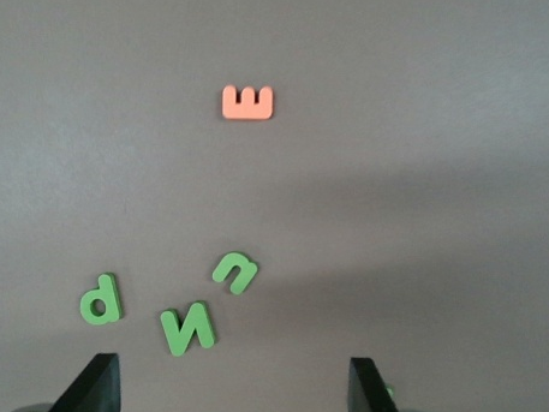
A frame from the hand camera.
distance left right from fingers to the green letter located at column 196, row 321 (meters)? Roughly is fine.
0.03 meters left.
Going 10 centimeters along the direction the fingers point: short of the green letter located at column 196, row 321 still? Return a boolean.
True
